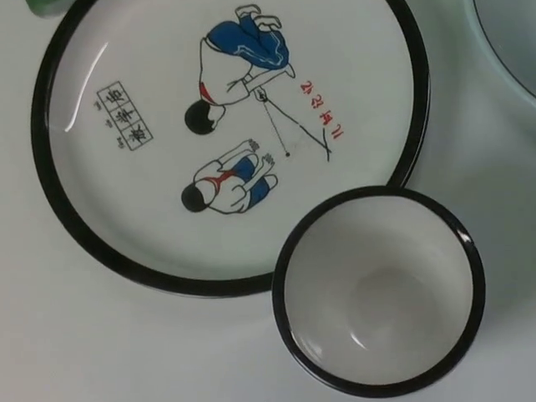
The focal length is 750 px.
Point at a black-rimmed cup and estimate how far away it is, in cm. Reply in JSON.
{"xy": [380, 275], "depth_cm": 32.6}
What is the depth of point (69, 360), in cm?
35.6
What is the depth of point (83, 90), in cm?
37.8
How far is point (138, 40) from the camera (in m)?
0.384
